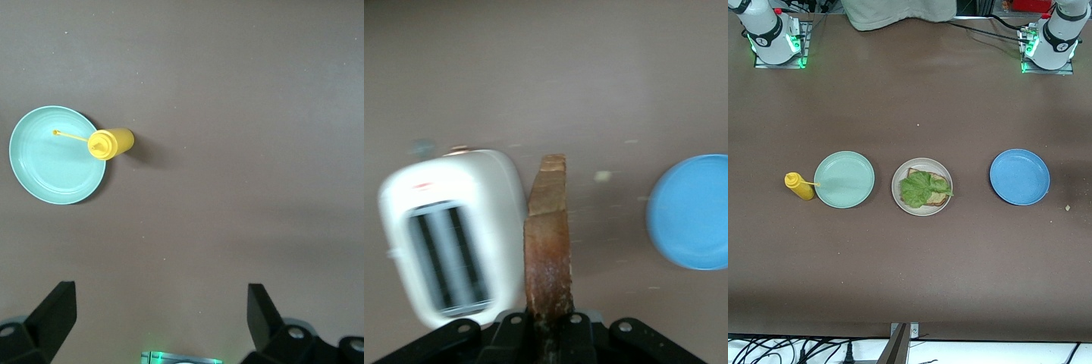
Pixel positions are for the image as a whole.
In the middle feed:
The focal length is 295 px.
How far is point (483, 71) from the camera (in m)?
0.482
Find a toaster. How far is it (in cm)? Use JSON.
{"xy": [496, 220], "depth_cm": 37.3}
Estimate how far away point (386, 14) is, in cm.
47.0
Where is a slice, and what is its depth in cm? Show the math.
Pixel: (548, 239)
Endpoints: (524, 260), (571, 258)
Span in the image = sqrt((571 - 524)^2 + (260 - 258)^2) = 47 px
Actual span: about 2.0 cm
Depth = focal length * actual span / span in the image = 295 * 2.0 / 47 = 12.6 cm
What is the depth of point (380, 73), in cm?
48.5
